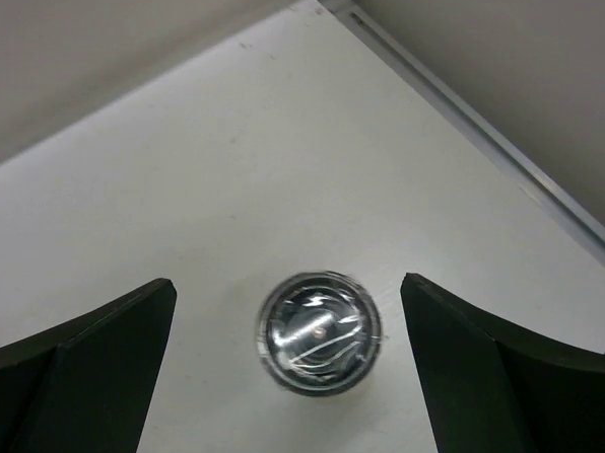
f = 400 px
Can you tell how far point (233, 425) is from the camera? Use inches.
11.9 in.
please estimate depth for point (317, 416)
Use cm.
29.9 cm.
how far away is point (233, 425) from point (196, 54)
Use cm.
41.7 cm.
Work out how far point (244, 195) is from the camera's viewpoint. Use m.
0.392 m.
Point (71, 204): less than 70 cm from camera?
Yes.
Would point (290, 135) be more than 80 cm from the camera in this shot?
No.
